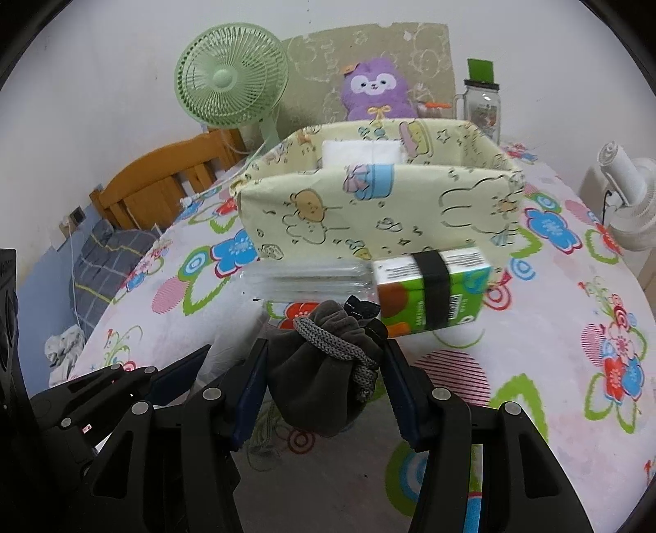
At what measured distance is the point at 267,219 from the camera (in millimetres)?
172

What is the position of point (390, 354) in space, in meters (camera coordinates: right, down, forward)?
(0.027, 0.031, 0.102)

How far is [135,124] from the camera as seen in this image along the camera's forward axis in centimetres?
56.4

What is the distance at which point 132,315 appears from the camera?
9.87 inches

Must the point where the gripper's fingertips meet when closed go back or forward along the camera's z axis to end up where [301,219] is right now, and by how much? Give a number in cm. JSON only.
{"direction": "forward", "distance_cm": 3.6}

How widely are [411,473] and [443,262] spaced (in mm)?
124

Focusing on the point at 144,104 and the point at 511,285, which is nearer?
the point at 511,285

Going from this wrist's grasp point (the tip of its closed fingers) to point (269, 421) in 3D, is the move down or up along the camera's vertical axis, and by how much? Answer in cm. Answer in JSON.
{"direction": "down", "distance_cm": 5.5}

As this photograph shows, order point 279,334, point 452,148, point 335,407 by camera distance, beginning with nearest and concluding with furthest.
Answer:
point 335,407, point 279,334, point 452,148

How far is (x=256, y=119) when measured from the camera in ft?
1.290

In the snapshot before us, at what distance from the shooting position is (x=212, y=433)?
0.059 m

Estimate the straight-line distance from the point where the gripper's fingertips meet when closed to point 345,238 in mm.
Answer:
77

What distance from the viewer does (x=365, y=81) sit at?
1.257 feet

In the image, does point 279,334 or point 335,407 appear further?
point 279,334

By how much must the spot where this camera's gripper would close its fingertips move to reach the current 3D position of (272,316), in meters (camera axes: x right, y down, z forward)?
(-0.045, -0.007, 0.075)

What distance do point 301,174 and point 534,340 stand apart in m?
0.198

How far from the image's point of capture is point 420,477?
0.101 metres

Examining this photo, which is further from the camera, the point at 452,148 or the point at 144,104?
the point at 144,104

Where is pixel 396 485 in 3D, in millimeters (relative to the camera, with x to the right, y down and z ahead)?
(39, 112, 101)

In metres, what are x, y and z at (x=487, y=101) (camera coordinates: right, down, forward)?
(0.296, -0.329, 0.303)

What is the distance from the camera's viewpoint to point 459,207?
0.128m

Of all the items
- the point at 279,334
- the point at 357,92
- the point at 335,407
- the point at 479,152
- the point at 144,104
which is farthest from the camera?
the point at 144,104

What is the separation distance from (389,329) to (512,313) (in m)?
0.101

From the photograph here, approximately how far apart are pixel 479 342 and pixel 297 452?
0.139 m

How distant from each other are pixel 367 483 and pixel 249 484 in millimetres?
72

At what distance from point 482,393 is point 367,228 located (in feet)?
0.427

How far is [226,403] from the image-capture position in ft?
0.234
